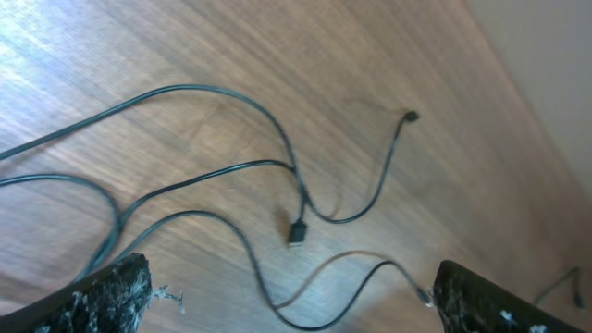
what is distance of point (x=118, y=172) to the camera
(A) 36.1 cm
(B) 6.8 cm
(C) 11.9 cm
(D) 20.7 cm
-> D
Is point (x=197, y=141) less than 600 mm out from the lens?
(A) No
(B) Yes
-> B
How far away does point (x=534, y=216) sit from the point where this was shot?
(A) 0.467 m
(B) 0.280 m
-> A
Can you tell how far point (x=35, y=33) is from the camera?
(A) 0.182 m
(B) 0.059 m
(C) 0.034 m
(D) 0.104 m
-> A
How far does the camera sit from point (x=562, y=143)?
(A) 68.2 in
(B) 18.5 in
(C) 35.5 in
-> B
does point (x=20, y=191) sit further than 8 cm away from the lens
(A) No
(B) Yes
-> B
